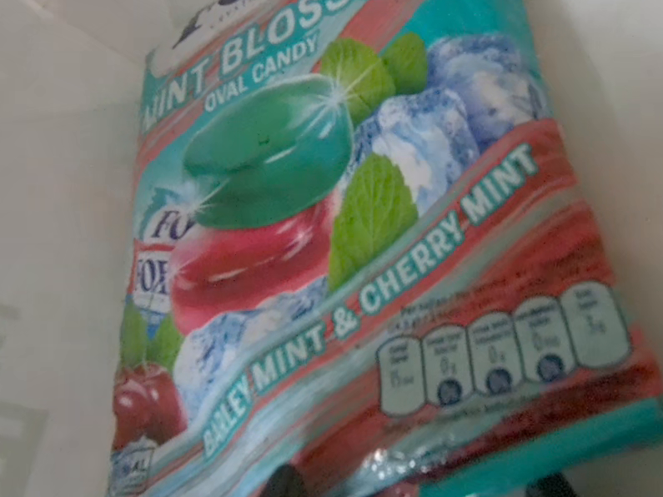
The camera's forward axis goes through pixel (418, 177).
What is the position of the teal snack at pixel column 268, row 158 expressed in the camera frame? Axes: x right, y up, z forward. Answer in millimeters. (-34, 4, 131)
